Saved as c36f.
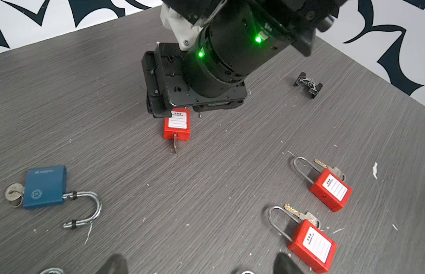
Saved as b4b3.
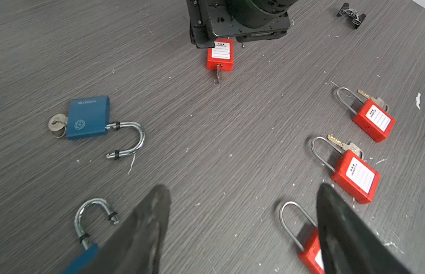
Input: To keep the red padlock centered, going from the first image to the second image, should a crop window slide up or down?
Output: up
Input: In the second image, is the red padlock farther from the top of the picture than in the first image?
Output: no
